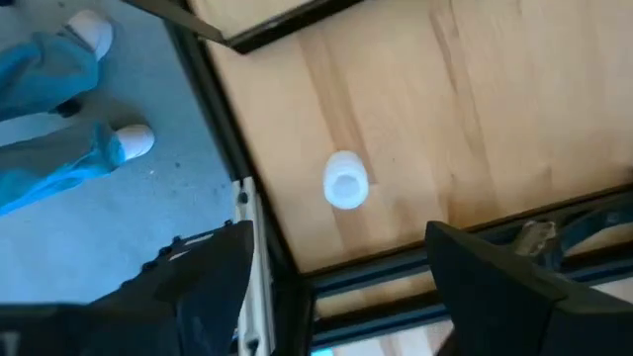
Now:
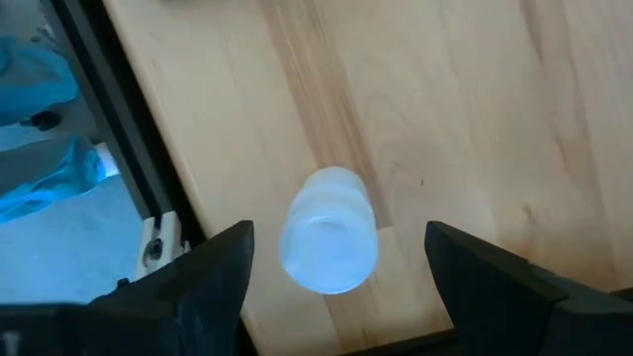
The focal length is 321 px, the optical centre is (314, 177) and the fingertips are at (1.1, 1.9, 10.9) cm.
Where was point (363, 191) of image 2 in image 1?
[361, 163]
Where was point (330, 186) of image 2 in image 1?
[343, 161]
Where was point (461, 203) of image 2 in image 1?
[414, 171]
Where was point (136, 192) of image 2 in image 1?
[228, 162]
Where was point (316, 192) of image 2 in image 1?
[339, 163]
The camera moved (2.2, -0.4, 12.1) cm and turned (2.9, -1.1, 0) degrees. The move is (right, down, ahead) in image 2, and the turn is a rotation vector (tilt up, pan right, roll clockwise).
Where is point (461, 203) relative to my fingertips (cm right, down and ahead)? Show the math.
Same point in image 1: (414, 171)
Lens distortion: small
Without the rotation = (414, 171) rotated by (-2.9, 1.1, 0) degrees = (421, 187)
Shift in x = 421 − 461 = -40 px
Pixels from centre = 421 − 314 = 107 px
Depth = (focal length × move right − pixels from centre × move ahead) / shift = (321 × 2.2 − 107 × 12.1) / (-40) = (706.2 − 1294.7) / (-40) = -588.5 / (-40) = 14.7 cm
Right of the camera = (x − centre x) × depth / focal length = (461 − 314) × 14.7 / 321 = 6.7 cm
Down from the camera = (y − centre y) × depth / focal length = (203 − 177) × 14.7 / 321 = 1.2 cm
From the fingertips = (right, down, depth) − fingertips = (6.7, 1.2, 14.7) − (1.1, 1.9, 10.9) = (5.6, -0.7, 3.8) cm
If I closed now, would that point be between the fingertips? no
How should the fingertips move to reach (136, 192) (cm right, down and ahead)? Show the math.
Same point in image 1: (228, 162)
Lens distortion: small
Without the rotation = (228, 162) rotated by (-2.9, 1.1, 0) degrees = (235, 178)
Shift in x = 235 − 136 = 99 px
Pixels from centre = 235 − 314 = -79 px
Depth = (focal length × move right − pixels from centre × move ahead) / shift = (321 × 2.2 − (-79) × 12.1) / 99 = (706.2 − (-955.9)) / 99 = 1662.1 / 99 = 16.8 cm
Right of the camera = (x − centre x) × depth / focal length = (136 − 314) × 16.8 / 321 = -9.3 cm
Down from the camera = (y − centre y) × depth / focal length = (192 − 177) × 16.8 / 321 = 0.8 cm
From the fingertips = (right, down, depth) − fingertips = (-9.3, 0.8, 16.8) − (1.1, 1.9, 10.9) = (-10.4, -1.1, 5.9) cm
If I closed now, would that point be between the fingertips? no
